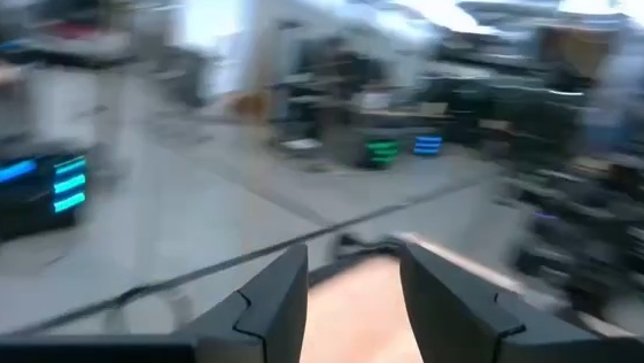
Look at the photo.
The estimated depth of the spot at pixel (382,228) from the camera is 3.097 metres.
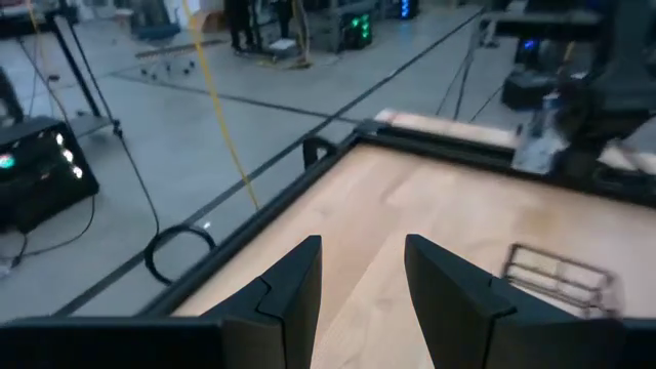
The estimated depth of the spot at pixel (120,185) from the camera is 2.123 metres.
